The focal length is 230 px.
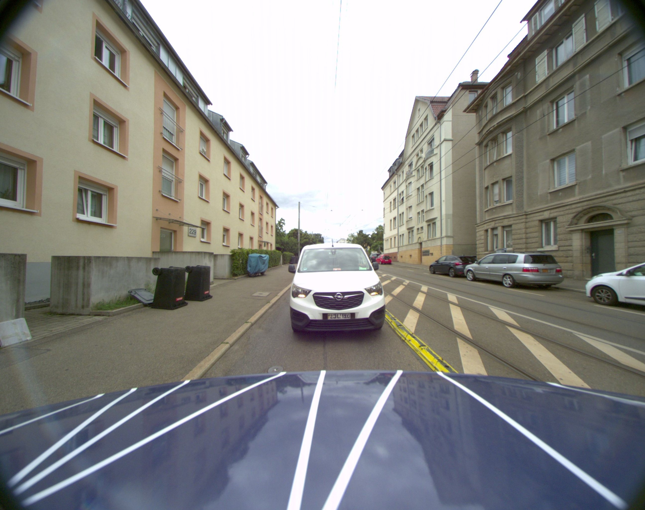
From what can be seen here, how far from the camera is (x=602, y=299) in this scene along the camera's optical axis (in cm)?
672

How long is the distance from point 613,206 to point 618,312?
6453 mm

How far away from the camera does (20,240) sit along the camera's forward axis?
536 cm

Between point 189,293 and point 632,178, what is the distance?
1710 centimetres

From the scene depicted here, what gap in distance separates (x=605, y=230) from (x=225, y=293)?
16.5m

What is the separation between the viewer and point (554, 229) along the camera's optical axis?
41.1ft

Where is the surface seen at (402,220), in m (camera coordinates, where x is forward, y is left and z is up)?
(34.98, -12.21, 5.76)

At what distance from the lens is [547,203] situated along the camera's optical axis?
12652mm

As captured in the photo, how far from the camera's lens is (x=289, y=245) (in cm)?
3957

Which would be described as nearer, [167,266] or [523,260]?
[167,266]

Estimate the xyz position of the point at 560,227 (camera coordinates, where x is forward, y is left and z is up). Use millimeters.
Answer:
(11930, -12475, 1573)

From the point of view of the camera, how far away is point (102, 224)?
773 cm

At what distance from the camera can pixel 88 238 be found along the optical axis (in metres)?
7.07

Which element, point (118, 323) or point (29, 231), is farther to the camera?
point (29, 231)

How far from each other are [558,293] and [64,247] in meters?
17.4

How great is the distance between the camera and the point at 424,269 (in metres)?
22.7

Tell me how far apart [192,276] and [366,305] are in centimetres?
529

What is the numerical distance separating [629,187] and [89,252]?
66.1 ft

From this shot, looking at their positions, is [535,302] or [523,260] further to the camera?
[523,260]

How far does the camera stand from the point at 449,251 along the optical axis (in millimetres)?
22295

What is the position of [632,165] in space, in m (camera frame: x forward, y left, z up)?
(9.39, -12.79, 3.82)

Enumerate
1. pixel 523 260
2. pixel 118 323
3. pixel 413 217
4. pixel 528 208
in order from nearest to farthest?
pixel 118 323
pixel 523 260
pixel 528 208
pixel 413 217

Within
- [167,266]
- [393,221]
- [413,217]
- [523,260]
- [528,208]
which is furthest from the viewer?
[393,221]
